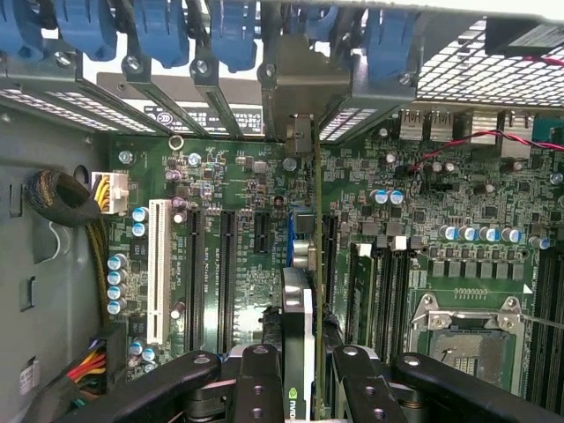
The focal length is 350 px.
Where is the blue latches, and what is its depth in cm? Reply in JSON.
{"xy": [233, 35], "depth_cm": 9.0}
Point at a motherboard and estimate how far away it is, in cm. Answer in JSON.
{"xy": [221, 177], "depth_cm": 21.3}
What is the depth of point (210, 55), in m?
0.101
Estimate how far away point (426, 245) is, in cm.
22.0
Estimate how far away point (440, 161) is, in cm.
21.6
